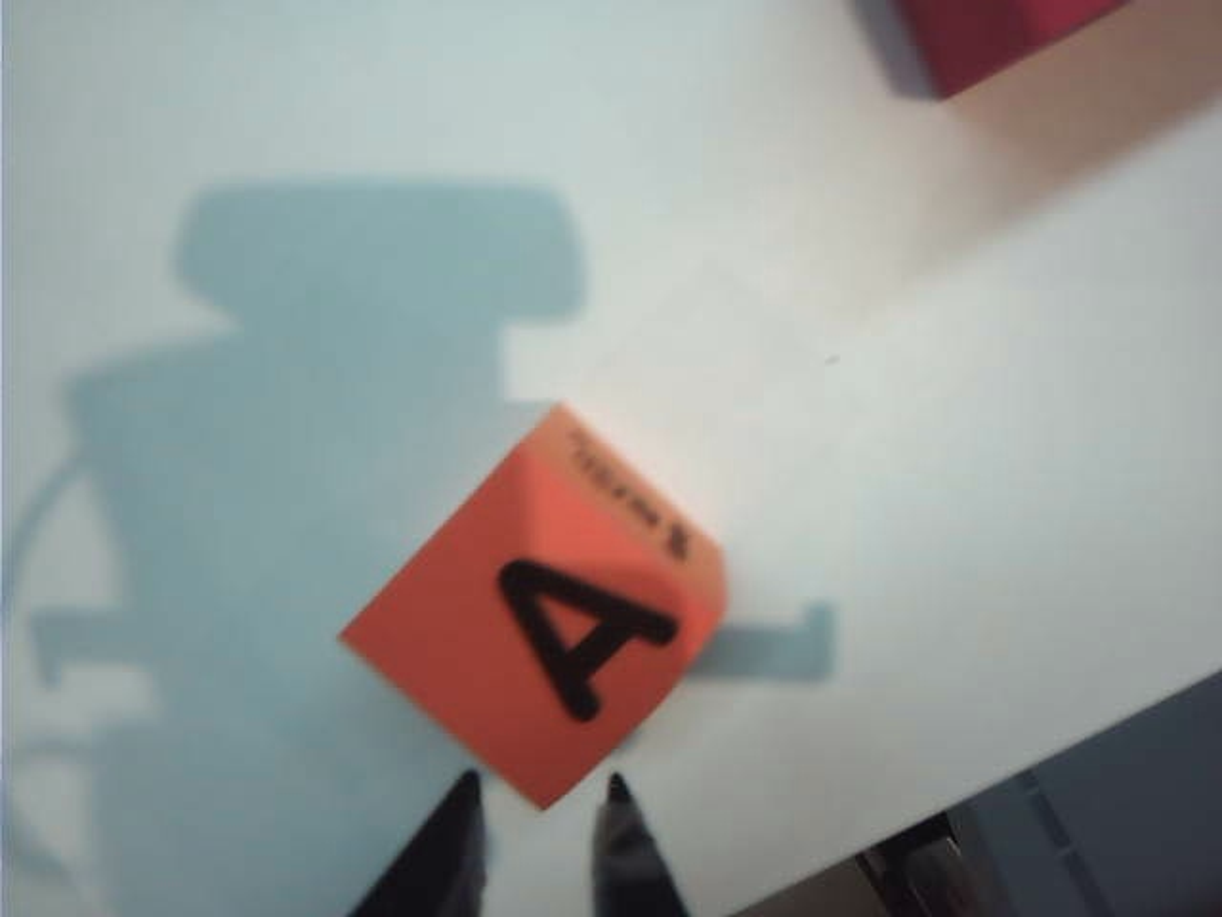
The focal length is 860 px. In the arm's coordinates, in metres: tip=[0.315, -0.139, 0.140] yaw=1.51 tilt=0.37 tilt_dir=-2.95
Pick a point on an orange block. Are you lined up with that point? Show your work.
Orange block: pixel (558, 606)
Where the gripper would land: (608, 623)
Gap right in the picture ≈ -0.009 m
Gap up in the picture ≈ 0.002 m
Picture right, in the arm's axes = (cos(yaw), sin(yaw)) = (cos(1.51), sin(1.51)) = (0.061, 0.998)
Picture up, in the arm's axes = (-sin(yaw), cos(yaw)) = (-0.998, 0.061)
Move = gap right × picture right + gap up × picture up = -0.009 × (0.061, 0.998) + 0.002 × (-0.998, 0.061) = (-0.003, -0.009) m
Goal = tip + move = (0.315, -0.139) + (-0.003, -0.009) = (0.312, -0.148) m
Length of the move = √((-0.003)² + (-0.009)²) = 0.009 m
Lined up (within 0.02 m)? 0.009 < 0.02, so yes
